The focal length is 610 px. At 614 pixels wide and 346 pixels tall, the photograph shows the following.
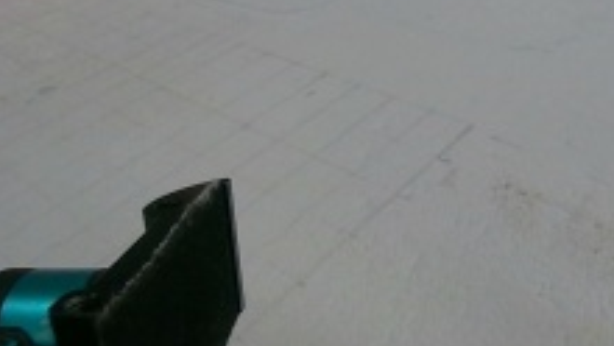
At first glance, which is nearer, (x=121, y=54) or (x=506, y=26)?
(x=506, y=26)

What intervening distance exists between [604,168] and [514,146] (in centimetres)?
3.3

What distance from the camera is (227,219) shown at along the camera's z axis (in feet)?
0.330

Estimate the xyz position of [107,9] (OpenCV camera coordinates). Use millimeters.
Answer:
(-113, -94, 374)

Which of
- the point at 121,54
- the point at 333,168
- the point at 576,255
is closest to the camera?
the point at 576,255

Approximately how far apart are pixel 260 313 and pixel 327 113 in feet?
0.336

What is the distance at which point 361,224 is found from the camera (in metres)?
0.196

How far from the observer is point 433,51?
0.912ft

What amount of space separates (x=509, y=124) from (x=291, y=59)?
113 millimetres

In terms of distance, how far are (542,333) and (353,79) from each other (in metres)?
0.151

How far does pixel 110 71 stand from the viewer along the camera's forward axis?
0.311 metres

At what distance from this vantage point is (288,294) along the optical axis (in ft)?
0.585

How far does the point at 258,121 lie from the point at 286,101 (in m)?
0.016

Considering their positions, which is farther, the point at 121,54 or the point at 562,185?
the point at 121,54

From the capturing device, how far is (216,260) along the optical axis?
0.313 ft

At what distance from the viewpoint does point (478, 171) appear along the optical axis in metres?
0.206

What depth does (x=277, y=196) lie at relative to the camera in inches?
8.43

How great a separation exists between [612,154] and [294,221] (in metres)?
0.113

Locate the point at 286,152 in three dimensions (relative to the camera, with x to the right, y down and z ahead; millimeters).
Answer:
(-7, -8, 234)

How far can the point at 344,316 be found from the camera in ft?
0.550

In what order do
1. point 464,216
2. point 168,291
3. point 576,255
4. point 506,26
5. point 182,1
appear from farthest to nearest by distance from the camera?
point 182,1, point 506,26, point 464,216, point 576,255, point 168,291

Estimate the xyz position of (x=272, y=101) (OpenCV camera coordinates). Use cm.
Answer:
(-1.4, -3.0, 26.4)

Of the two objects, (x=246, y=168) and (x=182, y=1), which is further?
(x=182, y=1)
